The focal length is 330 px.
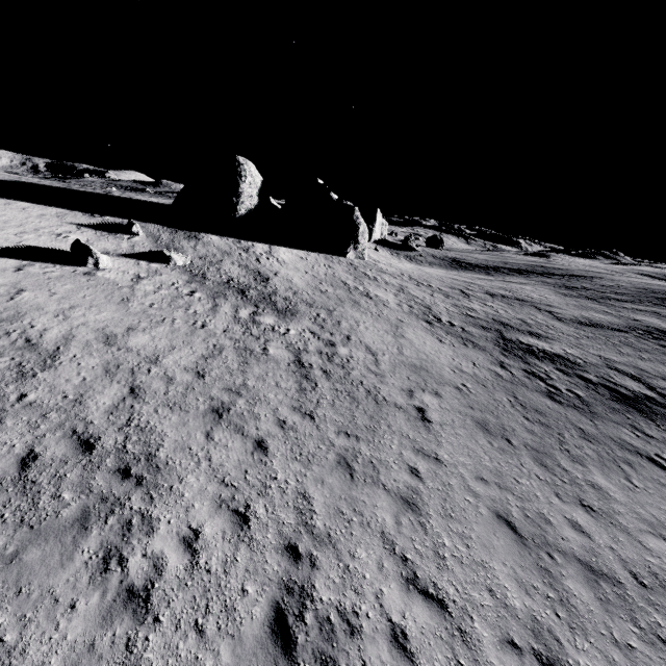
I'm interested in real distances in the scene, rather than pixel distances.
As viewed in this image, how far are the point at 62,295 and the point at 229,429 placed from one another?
10.6 m

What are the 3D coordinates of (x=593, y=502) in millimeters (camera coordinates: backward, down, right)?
(-9359, 4753, 7327)

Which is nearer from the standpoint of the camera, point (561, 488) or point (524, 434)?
point (561, 488)

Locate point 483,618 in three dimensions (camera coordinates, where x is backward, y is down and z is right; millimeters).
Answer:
(-6102, 5234, 2755)

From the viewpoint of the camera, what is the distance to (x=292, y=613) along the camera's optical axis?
563 cm

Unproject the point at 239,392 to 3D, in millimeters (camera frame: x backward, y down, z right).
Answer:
(-11203, 2013, -3133)

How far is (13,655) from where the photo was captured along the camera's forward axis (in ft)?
14.8

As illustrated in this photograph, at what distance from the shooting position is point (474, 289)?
117 feet

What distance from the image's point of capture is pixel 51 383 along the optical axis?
9477 millimetres

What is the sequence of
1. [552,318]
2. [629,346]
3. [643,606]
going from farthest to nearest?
[552,318], [629,346], [643,606]

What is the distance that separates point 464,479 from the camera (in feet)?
30.9

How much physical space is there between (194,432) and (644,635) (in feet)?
34.4

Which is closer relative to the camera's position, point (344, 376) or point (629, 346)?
point (344, 376)

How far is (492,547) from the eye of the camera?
7520 mm

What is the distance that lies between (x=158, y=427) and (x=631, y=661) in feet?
35.7

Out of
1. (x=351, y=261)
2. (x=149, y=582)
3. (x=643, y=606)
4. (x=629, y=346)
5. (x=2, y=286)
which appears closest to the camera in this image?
(x=149, y=582)

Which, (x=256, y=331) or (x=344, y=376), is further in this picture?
(x=256, y=331)

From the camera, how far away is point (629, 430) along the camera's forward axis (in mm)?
13352

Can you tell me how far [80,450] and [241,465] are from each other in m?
3.68

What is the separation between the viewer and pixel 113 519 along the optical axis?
645cm

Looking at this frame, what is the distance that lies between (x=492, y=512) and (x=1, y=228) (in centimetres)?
2580

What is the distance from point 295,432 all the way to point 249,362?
4291mm

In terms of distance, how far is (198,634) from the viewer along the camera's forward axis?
5.13 meters
